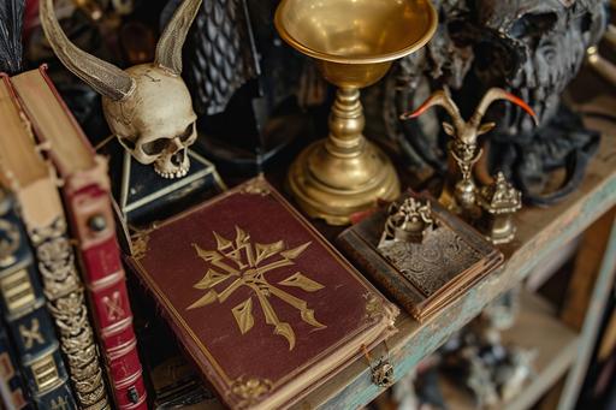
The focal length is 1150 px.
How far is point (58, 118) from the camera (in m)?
0.742
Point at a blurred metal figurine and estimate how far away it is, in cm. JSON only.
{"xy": [466, 146], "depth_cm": 89.7}
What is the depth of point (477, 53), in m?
0.947
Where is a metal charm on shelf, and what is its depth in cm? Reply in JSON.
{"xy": [499, 209], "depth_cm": 89.7}
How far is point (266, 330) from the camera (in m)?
0.811
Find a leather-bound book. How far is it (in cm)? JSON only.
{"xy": [421, 257], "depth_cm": 87.0}
